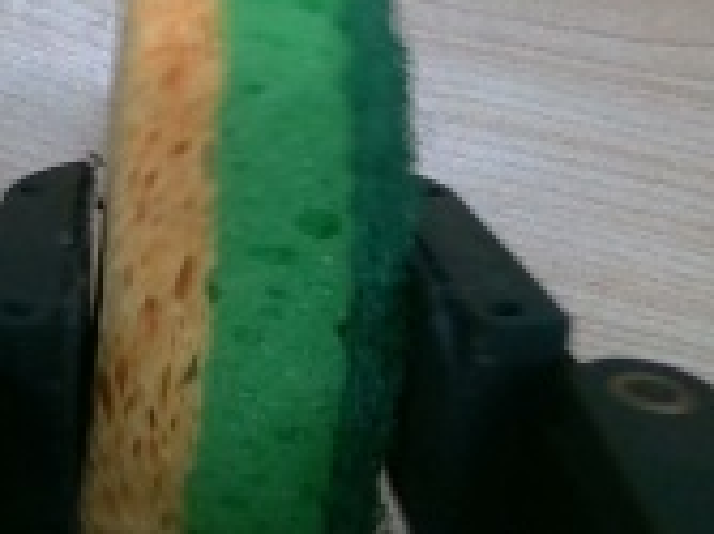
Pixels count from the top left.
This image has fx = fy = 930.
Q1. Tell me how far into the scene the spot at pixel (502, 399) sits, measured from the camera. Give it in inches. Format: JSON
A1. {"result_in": 3.1}

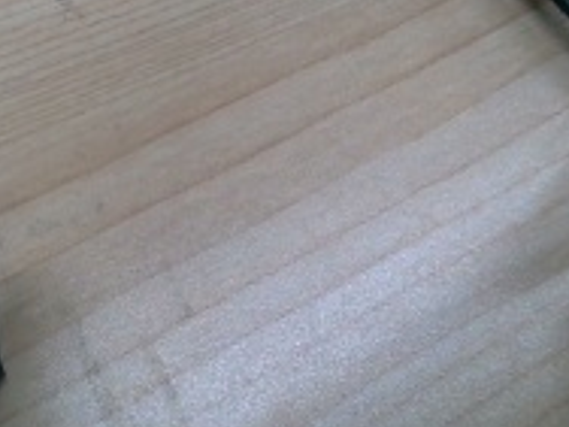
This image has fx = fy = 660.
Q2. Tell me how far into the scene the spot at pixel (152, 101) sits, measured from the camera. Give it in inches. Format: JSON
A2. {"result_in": 4.6}

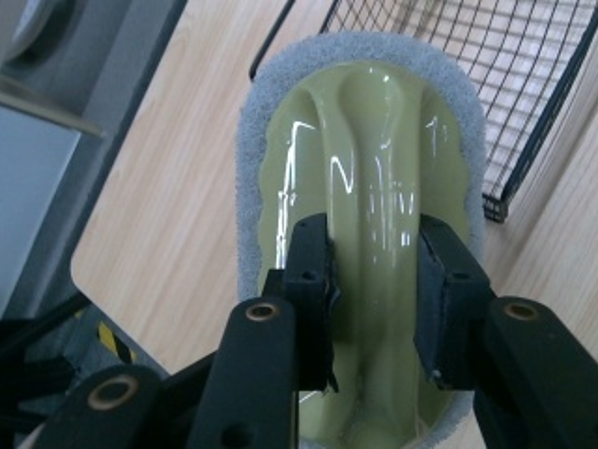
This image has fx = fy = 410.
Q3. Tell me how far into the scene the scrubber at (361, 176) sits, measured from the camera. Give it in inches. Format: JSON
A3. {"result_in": 3.6}

